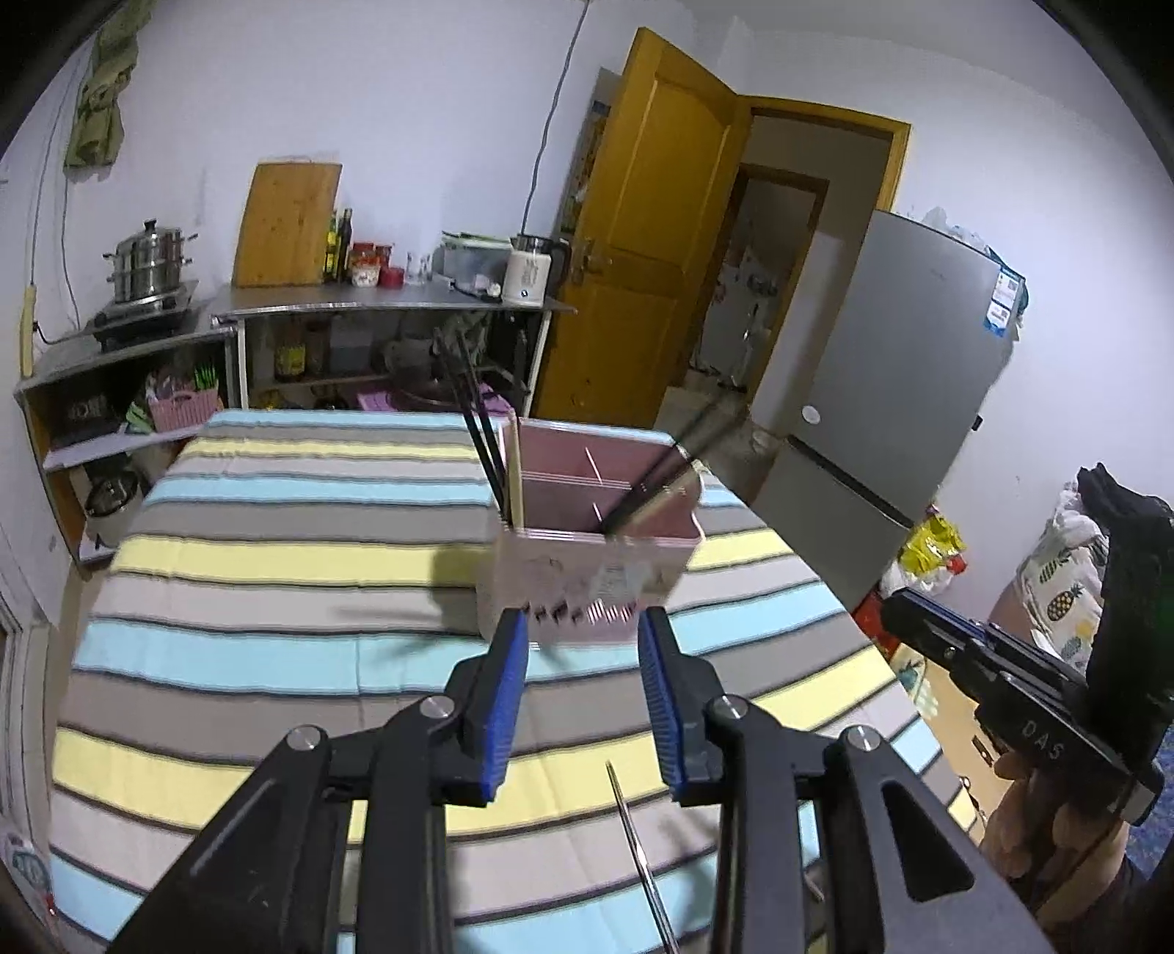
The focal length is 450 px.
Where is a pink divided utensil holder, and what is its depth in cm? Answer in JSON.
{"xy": [580, 584], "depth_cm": 30.6}
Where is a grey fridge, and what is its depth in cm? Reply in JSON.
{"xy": [919, 346], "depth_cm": 87.8}
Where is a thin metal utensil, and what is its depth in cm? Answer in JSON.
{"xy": [629, 829], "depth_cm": 22.5}
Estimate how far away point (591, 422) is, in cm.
206.4
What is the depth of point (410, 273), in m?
1.401
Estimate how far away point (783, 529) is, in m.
1.314
